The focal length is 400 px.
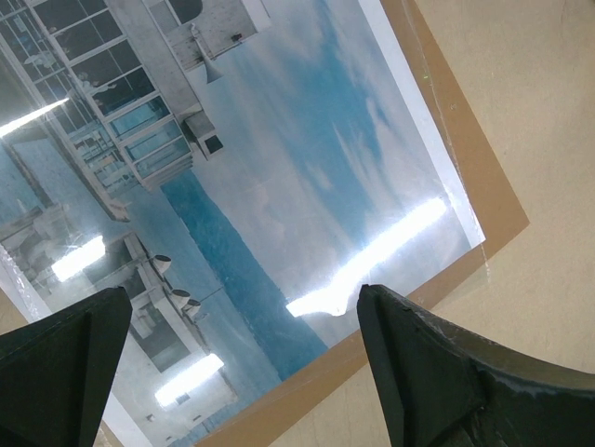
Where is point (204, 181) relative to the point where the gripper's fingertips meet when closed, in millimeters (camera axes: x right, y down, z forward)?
(-40, -53, 104)

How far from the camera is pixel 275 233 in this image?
269mm

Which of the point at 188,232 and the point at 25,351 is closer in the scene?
the point at 25,351

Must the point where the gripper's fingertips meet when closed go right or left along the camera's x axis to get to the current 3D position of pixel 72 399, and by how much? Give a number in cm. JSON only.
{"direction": "left", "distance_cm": 4.0}

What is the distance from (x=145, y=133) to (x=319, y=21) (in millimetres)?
134

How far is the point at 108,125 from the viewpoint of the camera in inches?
9.03

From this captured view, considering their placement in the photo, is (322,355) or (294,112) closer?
(294,112)

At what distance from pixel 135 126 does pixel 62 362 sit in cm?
17.2

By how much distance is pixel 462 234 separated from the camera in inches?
12.44

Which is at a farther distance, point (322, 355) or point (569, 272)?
point (569, 272)

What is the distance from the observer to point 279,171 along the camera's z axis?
0.27 metres

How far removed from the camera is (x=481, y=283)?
32.9 centimetres

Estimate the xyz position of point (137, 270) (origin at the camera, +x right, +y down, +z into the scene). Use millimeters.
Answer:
(-101, 29, 243)

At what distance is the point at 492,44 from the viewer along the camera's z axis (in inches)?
12.20

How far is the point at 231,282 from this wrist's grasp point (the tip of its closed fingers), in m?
0.12

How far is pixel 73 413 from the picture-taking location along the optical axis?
10.1cm

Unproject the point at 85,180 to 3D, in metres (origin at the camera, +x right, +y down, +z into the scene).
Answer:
(-0.127, -0.026, 0.228)

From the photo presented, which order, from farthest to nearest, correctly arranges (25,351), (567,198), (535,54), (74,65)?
(567,198)
(535,54)
(74,65)
(25,351)

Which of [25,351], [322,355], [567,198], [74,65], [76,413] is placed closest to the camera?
[25,351]

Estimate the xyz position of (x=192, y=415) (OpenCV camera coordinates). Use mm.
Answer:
(-71, 130, 264)

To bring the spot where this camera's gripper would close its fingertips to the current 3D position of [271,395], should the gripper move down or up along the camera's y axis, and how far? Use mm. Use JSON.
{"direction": "down", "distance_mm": 95}

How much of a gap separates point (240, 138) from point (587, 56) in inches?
11.54

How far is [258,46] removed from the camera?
0.25m

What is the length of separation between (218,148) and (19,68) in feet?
0.39

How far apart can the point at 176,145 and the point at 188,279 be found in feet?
0.28

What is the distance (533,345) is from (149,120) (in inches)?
13.95

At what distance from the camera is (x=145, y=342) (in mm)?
249
